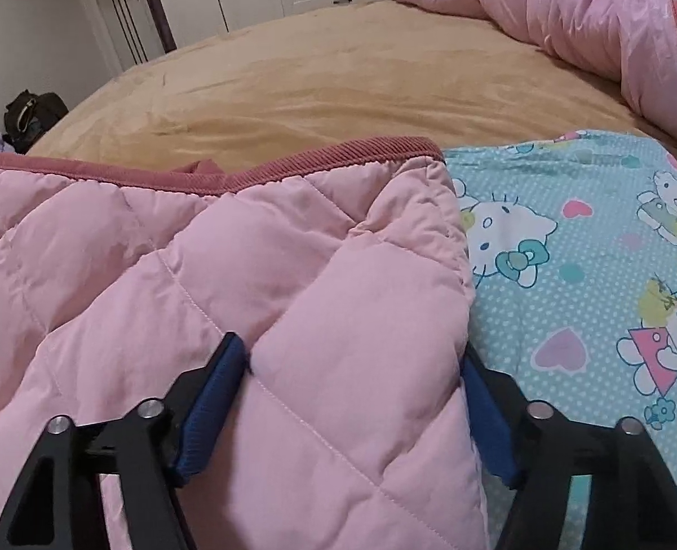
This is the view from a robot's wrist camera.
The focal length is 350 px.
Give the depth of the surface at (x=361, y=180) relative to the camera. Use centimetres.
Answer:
14.4 cm
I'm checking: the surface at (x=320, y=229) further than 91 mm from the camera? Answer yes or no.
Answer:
yes
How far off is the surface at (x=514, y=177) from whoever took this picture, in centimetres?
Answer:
26.5 cm
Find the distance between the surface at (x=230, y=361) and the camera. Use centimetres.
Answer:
10.0 cm
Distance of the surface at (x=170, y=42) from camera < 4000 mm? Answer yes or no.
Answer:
yes
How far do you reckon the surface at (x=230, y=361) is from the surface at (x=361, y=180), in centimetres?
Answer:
9.1 cm
